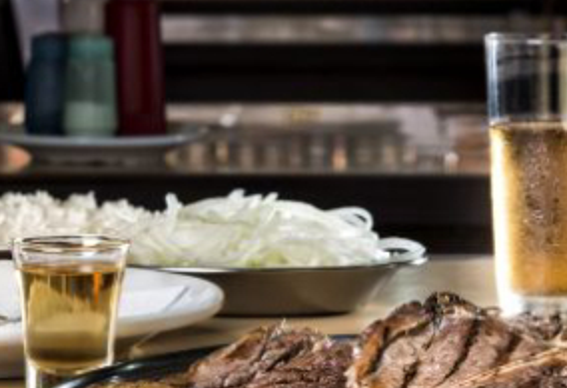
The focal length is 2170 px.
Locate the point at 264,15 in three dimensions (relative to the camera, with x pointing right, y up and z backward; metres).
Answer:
(-0.05, 0.45, -5.41)

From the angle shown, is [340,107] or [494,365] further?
[340,107]

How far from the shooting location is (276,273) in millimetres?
1390

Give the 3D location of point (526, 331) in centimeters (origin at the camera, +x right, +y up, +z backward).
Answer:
(11, -6, -103)

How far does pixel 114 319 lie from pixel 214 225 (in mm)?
352

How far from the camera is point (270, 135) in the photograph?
2.55 metres

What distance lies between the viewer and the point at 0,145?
7.88ft

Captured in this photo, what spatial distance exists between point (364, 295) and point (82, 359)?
0.37m

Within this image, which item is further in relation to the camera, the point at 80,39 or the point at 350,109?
the point at 350,109

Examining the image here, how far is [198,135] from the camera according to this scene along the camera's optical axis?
2.37 metres

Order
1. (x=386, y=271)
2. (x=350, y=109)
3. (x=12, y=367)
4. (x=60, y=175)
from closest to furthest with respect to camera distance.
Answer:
1. (x=12, y=367)
2. (x=386, y=271)
3. (x=60, y=175)
4. (x=350, y=109)

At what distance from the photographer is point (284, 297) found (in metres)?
1.42

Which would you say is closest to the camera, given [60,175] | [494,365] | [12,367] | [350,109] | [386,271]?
[494,365]

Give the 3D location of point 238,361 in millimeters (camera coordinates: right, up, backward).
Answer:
(-21, -78, -1017)

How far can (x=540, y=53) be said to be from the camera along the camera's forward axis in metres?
1.31

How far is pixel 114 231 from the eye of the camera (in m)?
1.53

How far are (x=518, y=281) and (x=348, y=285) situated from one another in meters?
0.14

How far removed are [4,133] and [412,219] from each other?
0.49 m

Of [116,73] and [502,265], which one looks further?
[116,73]

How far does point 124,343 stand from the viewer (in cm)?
125

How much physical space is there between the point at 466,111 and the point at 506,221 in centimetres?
152

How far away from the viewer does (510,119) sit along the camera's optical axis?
132 cm

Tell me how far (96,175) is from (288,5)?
334 cm
